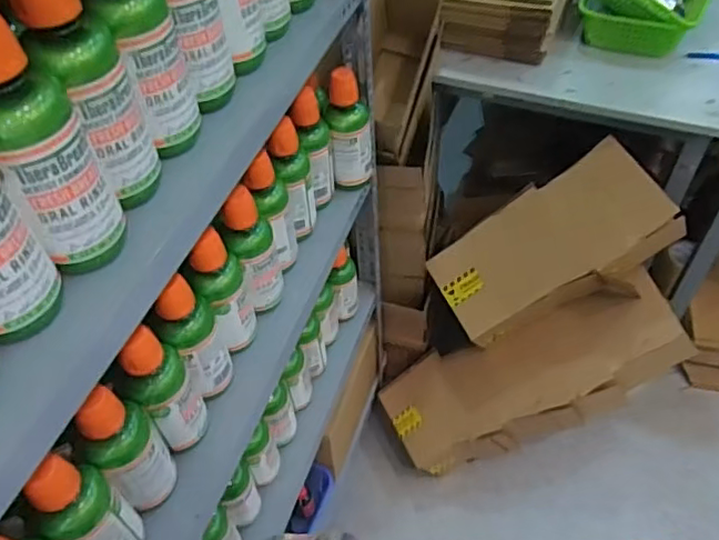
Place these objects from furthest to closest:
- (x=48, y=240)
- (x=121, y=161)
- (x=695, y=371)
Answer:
(x=695, y=371), (x=121, y=161), (x=48, y=240)

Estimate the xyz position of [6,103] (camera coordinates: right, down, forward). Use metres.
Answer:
(-0.223, -0.105, 0.393)

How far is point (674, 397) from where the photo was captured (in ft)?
4.869

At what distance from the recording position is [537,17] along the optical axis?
1131mm

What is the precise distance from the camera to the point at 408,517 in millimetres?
1415

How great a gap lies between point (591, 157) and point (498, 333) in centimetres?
39.0

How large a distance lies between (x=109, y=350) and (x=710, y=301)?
1.482 m

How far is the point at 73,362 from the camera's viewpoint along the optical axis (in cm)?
43.7

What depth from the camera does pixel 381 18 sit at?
113.7 centimetres

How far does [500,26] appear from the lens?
3.851 feet

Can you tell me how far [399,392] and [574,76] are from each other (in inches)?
30.75

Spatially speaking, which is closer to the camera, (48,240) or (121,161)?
(48,240)

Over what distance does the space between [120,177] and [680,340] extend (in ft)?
3.738

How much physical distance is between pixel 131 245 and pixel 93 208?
0.061 metres

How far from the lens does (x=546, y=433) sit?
1.329 m

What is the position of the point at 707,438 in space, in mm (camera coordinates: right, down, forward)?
(821, 397, 1468)

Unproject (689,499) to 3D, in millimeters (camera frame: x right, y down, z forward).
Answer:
(753, 523, 1420)

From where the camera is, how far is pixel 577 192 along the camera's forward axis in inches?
45.78

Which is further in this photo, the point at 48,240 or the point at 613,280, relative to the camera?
the point at 613,280

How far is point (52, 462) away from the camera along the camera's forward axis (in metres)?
0.514

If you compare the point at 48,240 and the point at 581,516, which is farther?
the point at 581,516

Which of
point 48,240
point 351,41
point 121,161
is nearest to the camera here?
point 48,240

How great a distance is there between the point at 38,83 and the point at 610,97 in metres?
1.053
